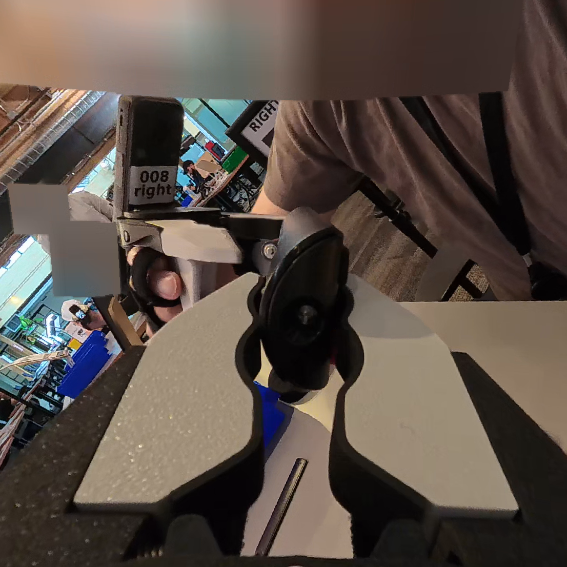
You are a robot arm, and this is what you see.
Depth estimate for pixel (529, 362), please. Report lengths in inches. 13.8 in
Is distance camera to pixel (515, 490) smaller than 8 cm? yep
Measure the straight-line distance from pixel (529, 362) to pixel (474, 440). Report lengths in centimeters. 33.6 cm
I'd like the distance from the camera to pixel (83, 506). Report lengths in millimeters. 62 mm
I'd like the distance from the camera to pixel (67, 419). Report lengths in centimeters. 7.6 cm
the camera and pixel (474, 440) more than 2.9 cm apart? yep
